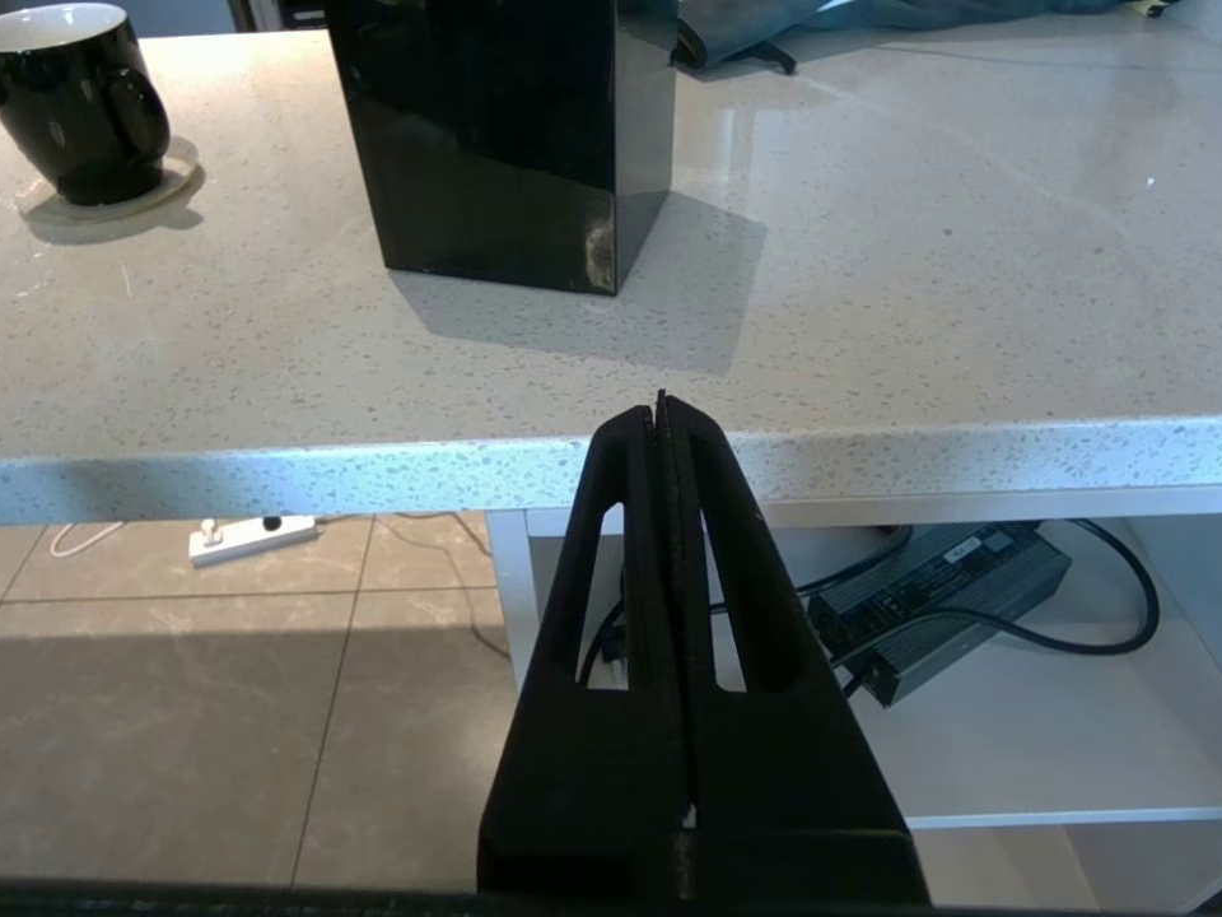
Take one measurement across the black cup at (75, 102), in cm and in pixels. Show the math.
Actual size ≈ 8.3 cm
Endpoints: (6, 131), (146, 73)
Size in the image = √((146 − 6)² + (131 − 73)²) = 152 px
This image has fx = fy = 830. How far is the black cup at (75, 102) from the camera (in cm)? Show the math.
Distance = focal length × actual size ÷ size in the image = 830 × 8.3 ÷ 152 = 45.3 cm
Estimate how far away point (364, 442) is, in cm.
31.4
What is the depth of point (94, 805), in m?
1.067
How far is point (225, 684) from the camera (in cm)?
117.6
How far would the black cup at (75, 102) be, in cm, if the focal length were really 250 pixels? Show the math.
Distance = focal length × actual size ÷ size in the image = 250 × 8.3 ÷ 152 = 13.7 cm
